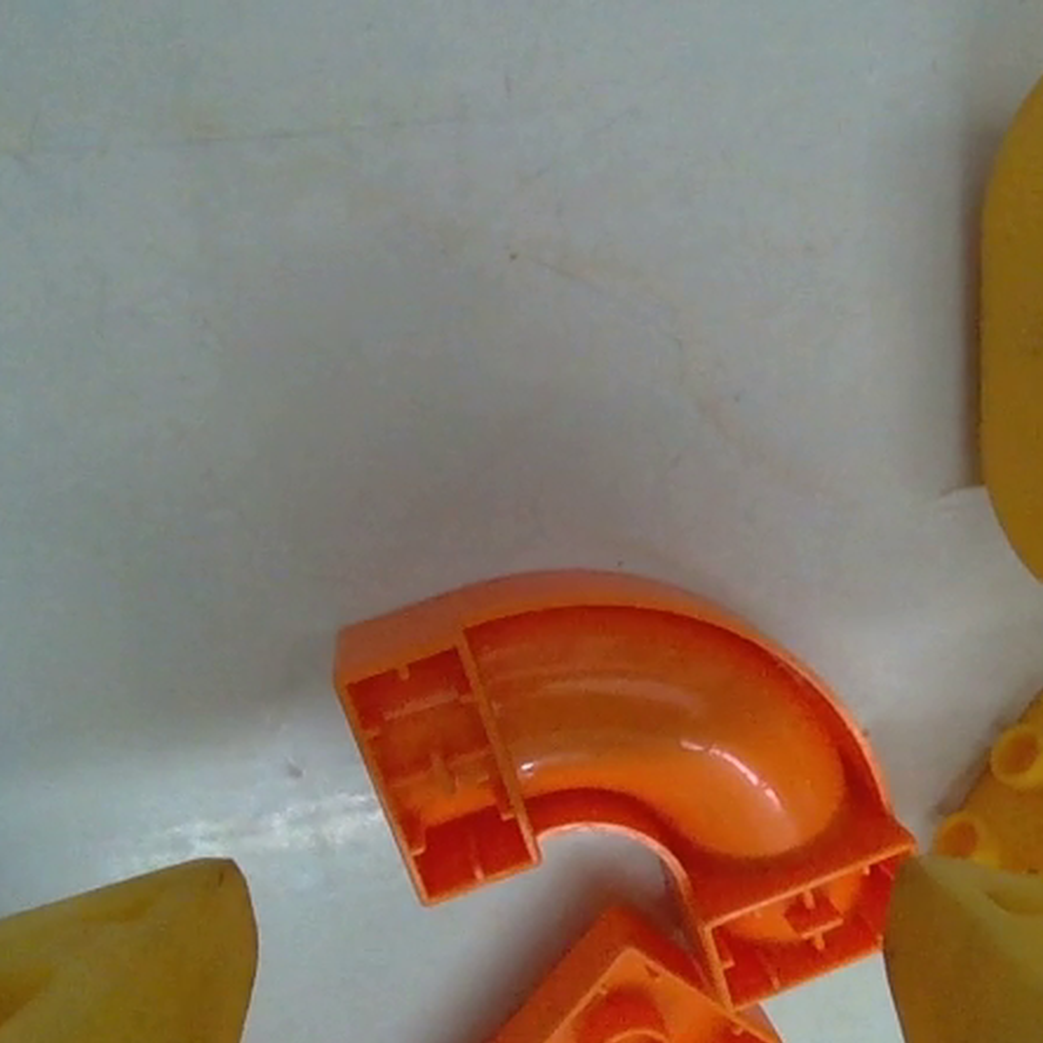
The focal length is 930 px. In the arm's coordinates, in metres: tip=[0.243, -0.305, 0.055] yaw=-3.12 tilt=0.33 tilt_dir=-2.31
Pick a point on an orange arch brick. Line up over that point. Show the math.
Orange arch brick: pixel (623, 752)
Where the gripper would land: (530, 816)
Offset right in the image ~ 0.013 m
Offset up in the image ~ 0.005 m
Image right, in the arm's axes = (cos(yaw), sin(yaw)) = (cos(-3.12), sin(-3.12)) = (-1.000, -0.022)
Image up, in the arm's axes = (-sin(yaw), cos(yaw)) = (0.022, -1.000)
Move = offset right * image right + offset up * image up = 0.013 * (-1.000, -0.022) + 0.005 * (0.022, -1.000) = (-0.013, -0.005) m
New position = tip + move = (0.243, -0.305) + (-0.013, -0.005) = (0.230, -0.310) m
Length of the move = sqrt((-0.013)**2 + (-0.005)**2) = 0.014 m
Lined up already (within 0.02 m)? 0.014 < 0.02, so yes
